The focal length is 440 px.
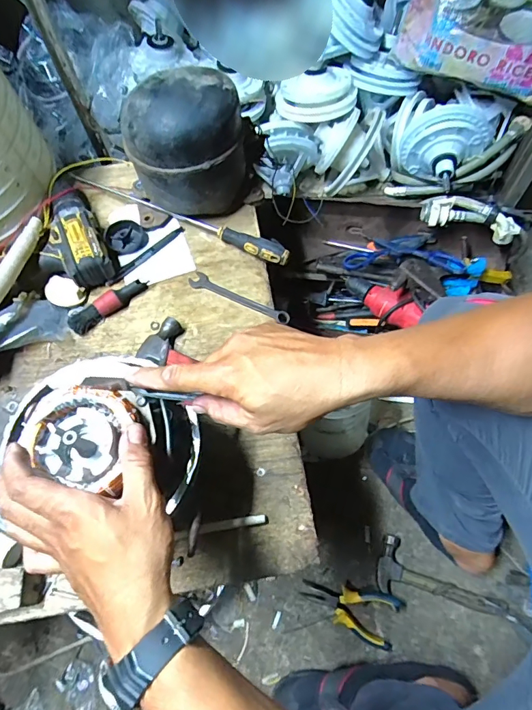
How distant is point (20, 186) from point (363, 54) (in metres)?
0.61

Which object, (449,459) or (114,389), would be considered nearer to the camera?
(114,389)

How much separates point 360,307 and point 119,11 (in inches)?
31.78

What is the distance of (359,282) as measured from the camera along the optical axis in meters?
0.80

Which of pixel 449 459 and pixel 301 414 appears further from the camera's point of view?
pixel 449 459

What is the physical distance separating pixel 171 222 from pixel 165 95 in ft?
0.57

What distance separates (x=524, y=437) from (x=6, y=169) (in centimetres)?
70.8

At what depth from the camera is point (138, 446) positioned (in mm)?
340

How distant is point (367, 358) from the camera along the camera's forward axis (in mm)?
312

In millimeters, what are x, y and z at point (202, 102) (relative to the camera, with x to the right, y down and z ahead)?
(-77, -304, 525)

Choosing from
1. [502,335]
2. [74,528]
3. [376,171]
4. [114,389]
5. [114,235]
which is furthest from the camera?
[376,171]

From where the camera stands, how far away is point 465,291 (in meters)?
0.80

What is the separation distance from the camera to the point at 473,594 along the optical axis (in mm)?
719

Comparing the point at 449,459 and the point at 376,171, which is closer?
the point at 449,459

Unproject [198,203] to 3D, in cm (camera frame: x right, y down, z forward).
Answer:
(-9.5, -21.5, 61.8)

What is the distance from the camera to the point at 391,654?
69.1 cm

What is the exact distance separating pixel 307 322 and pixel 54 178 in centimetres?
48.7

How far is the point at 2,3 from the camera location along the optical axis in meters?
0.86

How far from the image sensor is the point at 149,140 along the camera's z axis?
1.750ft

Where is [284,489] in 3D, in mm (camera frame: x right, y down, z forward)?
(21, 153, 499)

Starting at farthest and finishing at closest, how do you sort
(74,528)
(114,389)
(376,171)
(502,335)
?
(376,171), (114,389), (502,335), (74,528)

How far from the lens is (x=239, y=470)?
1.668 ft

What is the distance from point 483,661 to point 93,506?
0.71 meters
